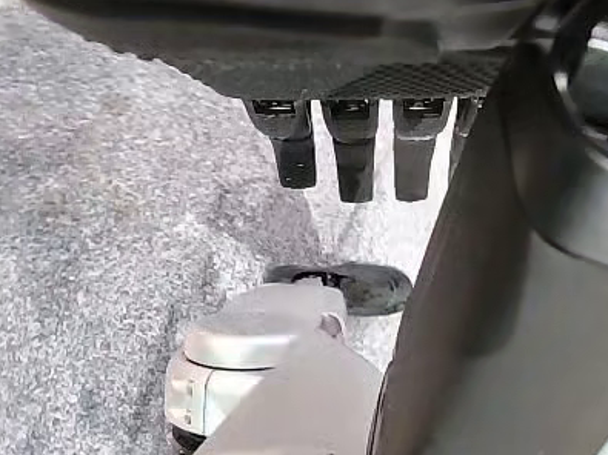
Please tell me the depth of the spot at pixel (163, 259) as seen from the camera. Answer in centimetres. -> 59.3 cm
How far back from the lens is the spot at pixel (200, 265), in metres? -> 0.592 m
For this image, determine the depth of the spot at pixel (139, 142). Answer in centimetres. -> 59.9 cm
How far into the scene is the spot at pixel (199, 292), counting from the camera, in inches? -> 23.3 in
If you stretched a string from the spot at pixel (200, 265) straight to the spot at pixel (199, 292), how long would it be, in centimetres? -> 3.3 cm
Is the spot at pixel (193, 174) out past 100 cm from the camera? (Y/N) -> N
